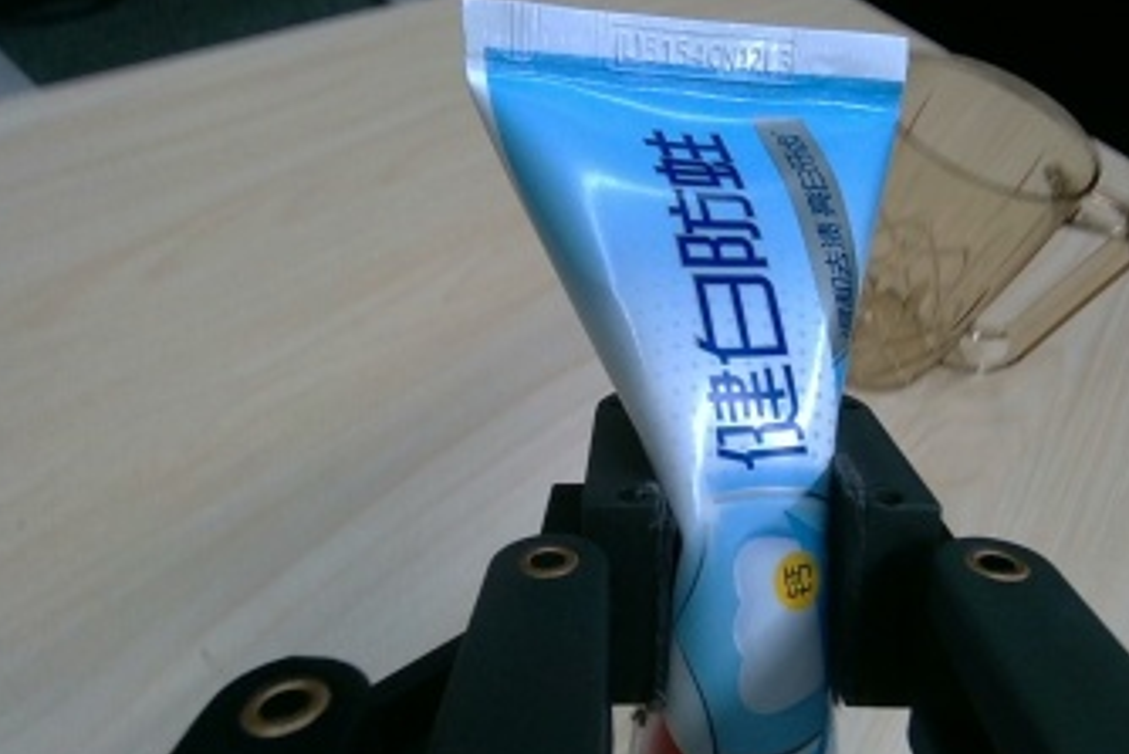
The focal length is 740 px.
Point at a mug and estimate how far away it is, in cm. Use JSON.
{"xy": [1002, 194], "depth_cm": 21.3}
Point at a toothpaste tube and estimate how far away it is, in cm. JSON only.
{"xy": [694, 133], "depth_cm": 8.8}
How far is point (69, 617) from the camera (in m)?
0.18
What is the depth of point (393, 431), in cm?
23.4
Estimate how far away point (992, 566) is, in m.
0.07
